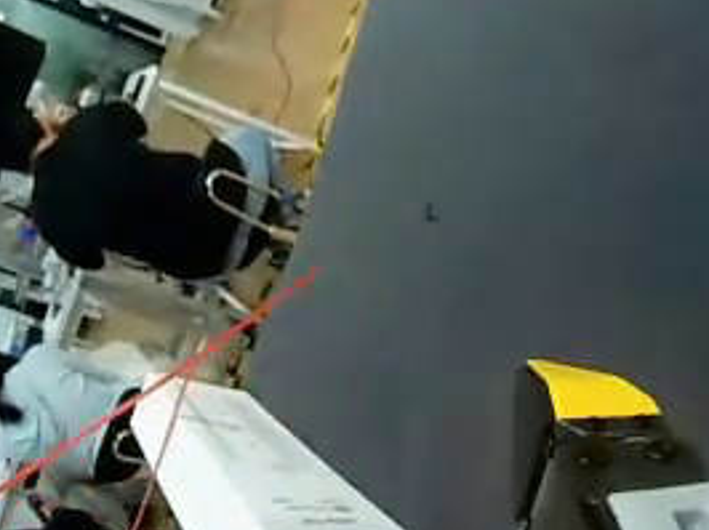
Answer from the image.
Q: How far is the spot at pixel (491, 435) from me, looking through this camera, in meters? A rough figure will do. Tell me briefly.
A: That's 0.3 m.
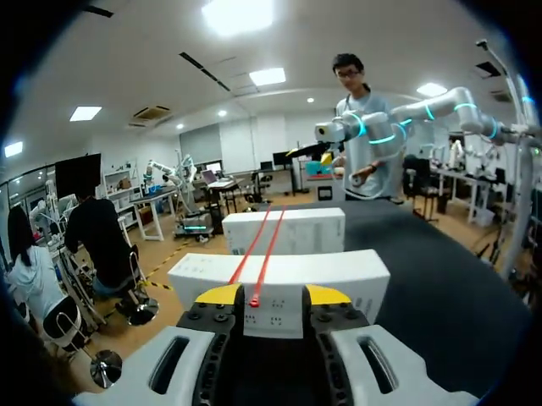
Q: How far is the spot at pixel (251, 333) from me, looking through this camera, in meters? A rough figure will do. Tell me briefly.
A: That's 0.2 m.
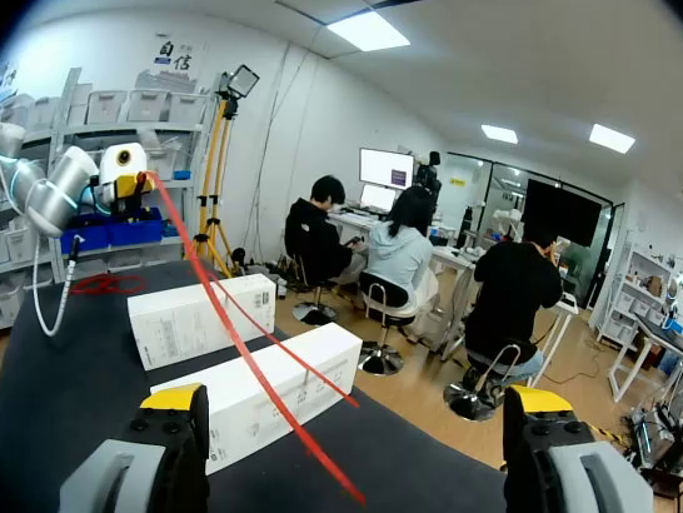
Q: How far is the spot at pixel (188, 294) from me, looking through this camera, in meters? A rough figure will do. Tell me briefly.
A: That's 0.4 m.
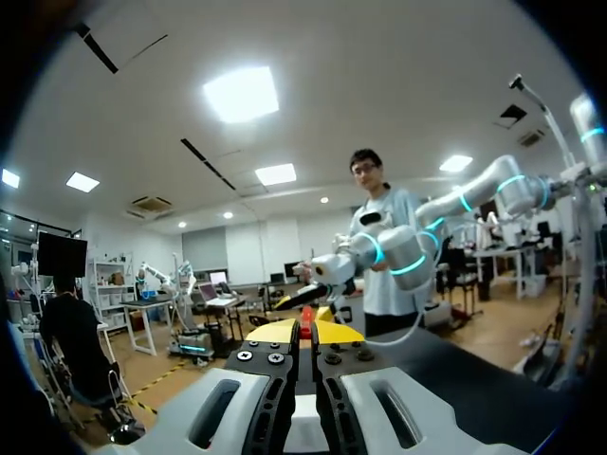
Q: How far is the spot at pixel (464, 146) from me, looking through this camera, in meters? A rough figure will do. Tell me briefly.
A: That's 2.6 m.
